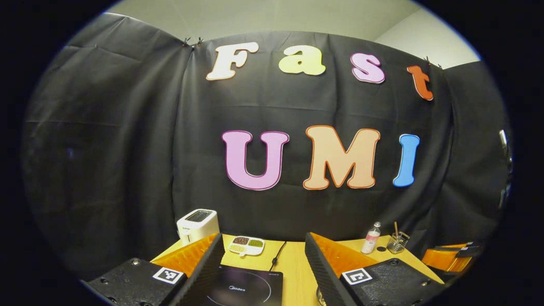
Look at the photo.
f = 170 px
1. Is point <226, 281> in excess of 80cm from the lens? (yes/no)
No
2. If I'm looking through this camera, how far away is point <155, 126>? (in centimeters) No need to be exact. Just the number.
67
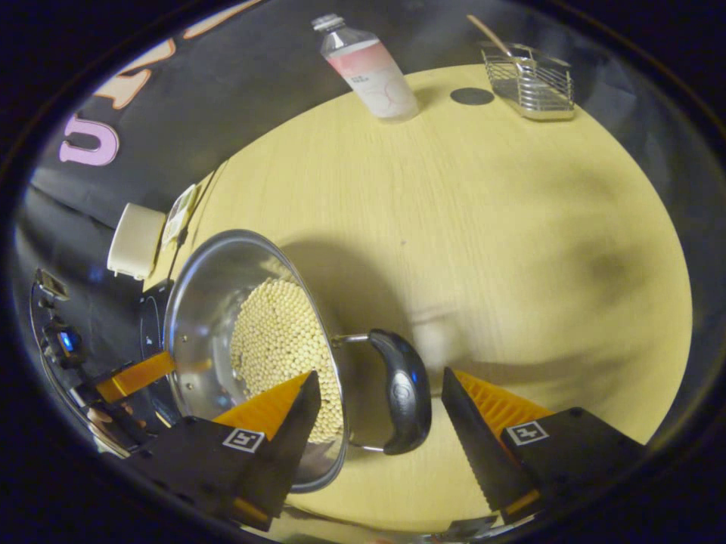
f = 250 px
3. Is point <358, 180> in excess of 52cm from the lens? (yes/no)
No
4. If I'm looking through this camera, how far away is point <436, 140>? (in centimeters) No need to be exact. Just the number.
21
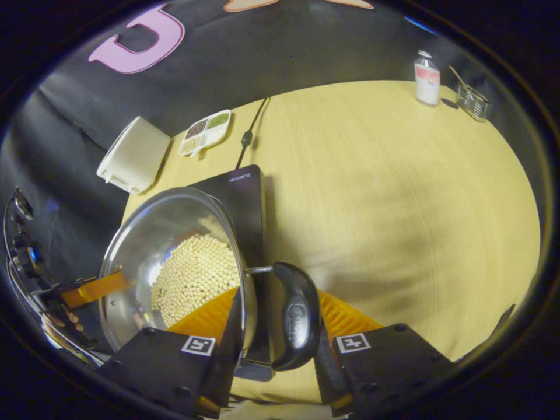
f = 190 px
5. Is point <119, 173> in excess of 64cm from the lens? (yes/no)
No
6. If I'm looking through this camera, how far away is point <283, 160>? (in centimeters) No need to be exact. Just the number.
32
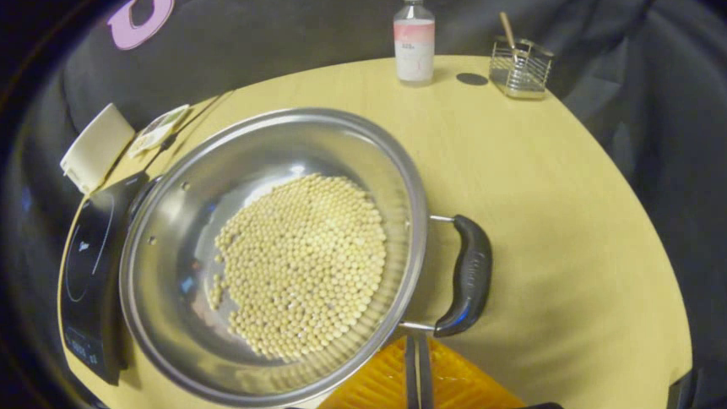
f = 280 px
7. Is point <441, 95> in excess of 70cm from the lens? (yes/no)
No
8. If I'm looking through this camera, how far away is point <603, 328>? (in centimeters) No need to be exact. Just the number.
14
